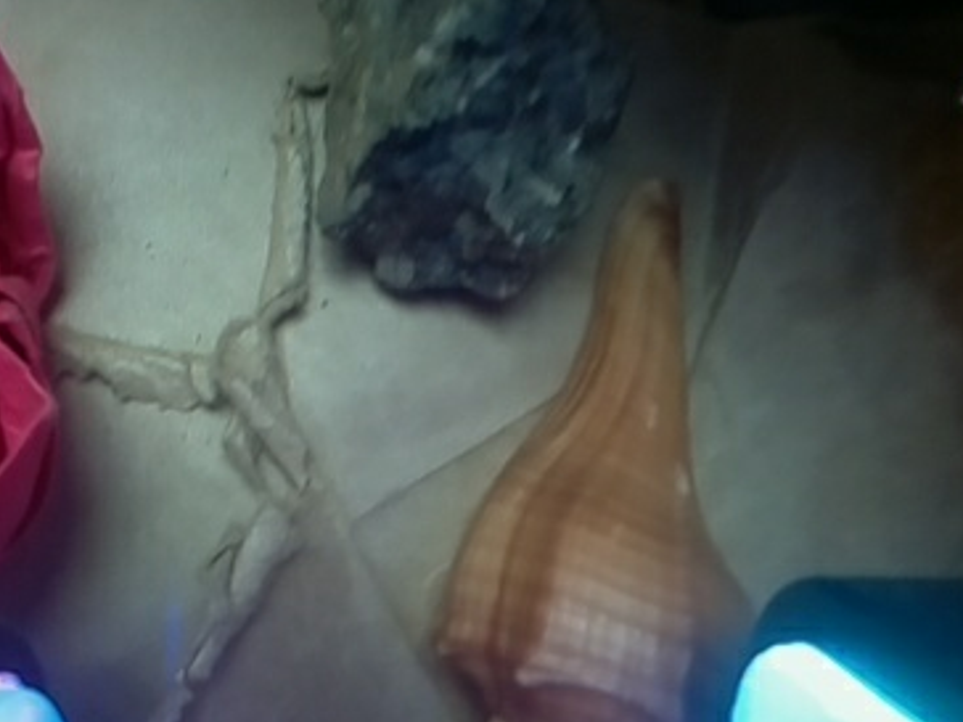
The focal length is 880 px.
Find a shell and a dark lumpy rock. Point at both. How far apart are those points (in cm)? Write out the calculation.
Shell: at (591, 596), depth ≈ 8.2 cm
Dark lumpy rock: at (480, 80), depth ≈ 8.1 cm
Difference in the image plane ≈ 5.0 cm
Depth difference = 8.2 - 8.1 = 0.1 cm
Distance = √(difference in the image plane² + depth difference²) = √(5.0² + 0.1²) = 5.0 cm
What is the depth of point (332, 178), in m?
0.092
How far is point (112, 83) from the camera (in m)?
0.102
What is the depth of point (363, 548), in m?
0.098
